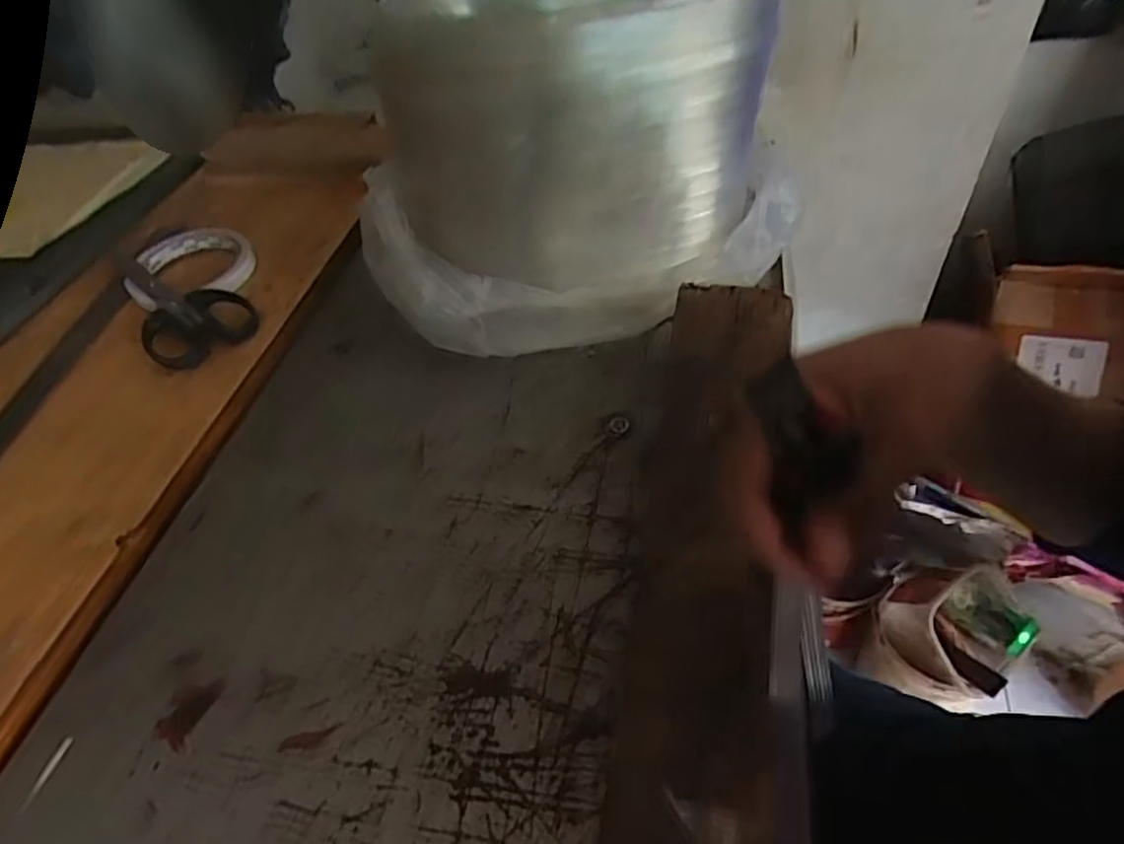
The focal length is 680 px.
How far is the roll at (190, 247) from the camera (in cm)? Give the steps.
Edge pixels: (123, 281), (254, 252)
True size across the line of sight ≈ 11.0 cm
Size in pixels = √((254 - 123)² + (281 - 252)²) = 134 px
Distance from the camera = focal length · true size / size in pixels = 680 · 11.0 / 134 = 55.8 cm
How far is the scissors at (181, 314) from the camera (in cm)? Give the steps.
Edge pixels: (123, 278), (260, 323)
True size across the line of sight ≈ 10.9 cm
Size in pixels = √((260 - 123)² + (323 - 278)²) = 144 px
Distance from the camera = focal length · true size / size in pixels = 680 · 10.9 / 144 = 51.5 cm
